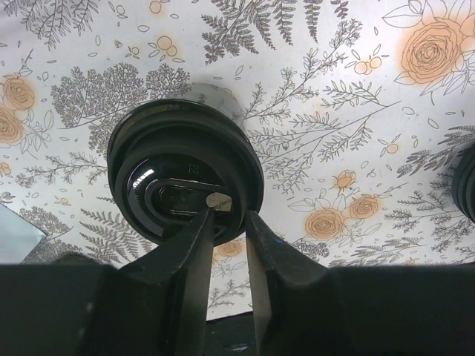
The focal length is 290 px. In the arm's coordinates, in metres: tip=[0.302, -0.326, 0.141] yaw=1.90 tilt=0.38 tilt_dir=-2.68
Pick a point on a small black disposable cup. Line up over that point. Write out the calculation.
Small black disposable cup: pixel (182, 157)
Where the gripper would land: (229, 209)
Offset right in the image ≈ -0.024 m
Offset up in the image ≈ 0.029 m
Image right, in the arm's axes = (cos(yaw), sin(yaw)) = (cos(1.90), sin(1.90)) = (-0.323, 0.946)
Image up, in the arm's axes = (-sin(yaw), cos(yaw)) = (-0.946, -0.323)
Move = offset right * image right + offset up * image up = -0.024 * (-0.323, 0.946) + 0.029 * (-0.946, -0.323) = (-0.020, -0.032) m
Goal = tip + move = (0.302, -0.326) + (-0.020, -0.032) = (0.282, -0.358) m
Length of the move = sqrt((-0.020)^2 + (-0.032)^2) = 0.038 m
Already lined up (within 0.02 m)? 0.038 >= 0.02, so no
